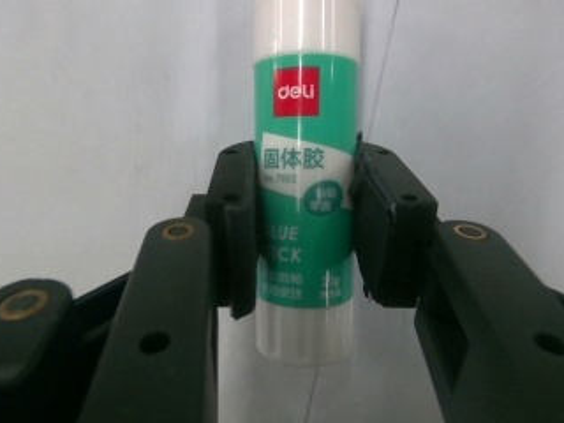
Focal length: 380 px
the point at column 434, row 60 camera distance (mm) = 109
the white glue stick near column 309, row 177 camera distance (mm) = 80
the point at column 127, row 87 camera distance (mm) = 115
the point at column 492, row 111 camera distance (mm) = 110
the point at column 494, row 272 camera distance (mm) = 62
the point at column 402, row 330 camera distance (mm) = 116
